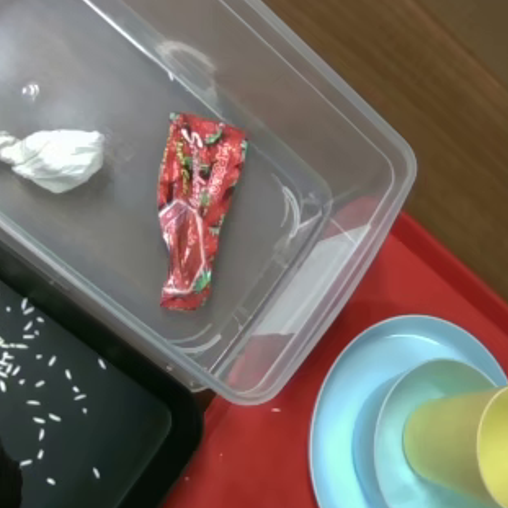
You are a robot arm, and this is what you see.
<question>Of the right or left border of the picture, which does the black tray at pixel (x=134, y=436) sit away from?</question>
<answer>right</answer>
<question>Suppose someone pokes the black tray at pixel (x=134, y=436) so it slides right in the picture; does it go away from the centre or toward the centre of the frame?</question>
<answer>toward the centre</answer>
